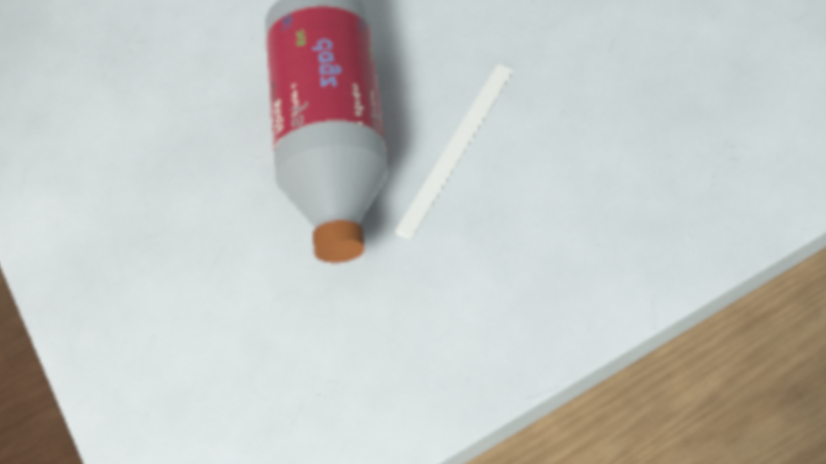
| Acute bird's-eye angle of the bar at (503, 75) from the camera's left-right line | 61 deg |
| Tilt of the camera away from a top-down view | 28 deg |
